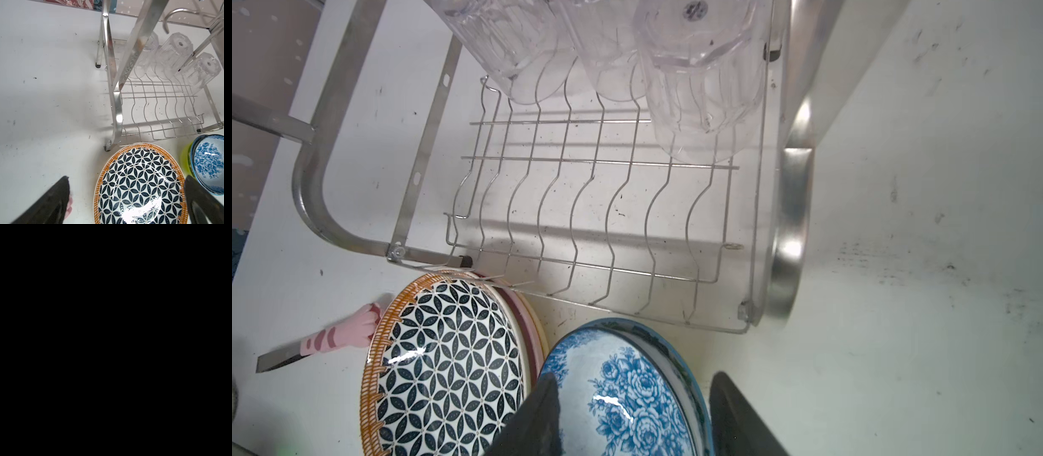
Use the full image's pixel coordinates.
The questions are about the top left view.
Distance from the fingertips to the dish rack at (117, 101): 0.116 m.
Aligning the TCP with the nested blue-floral bowl at (216, 165) requires a shift to the right.
Relative to the jaws, the side-to-side position of the geometric plate at (137, 184) is 0.029 m right.
The distance from the camera to the nested blue-floral bowl at (216, 165) is 0.324 m.
The distance from the camera to the geometric plate at (137, 184) is 0.284 m.
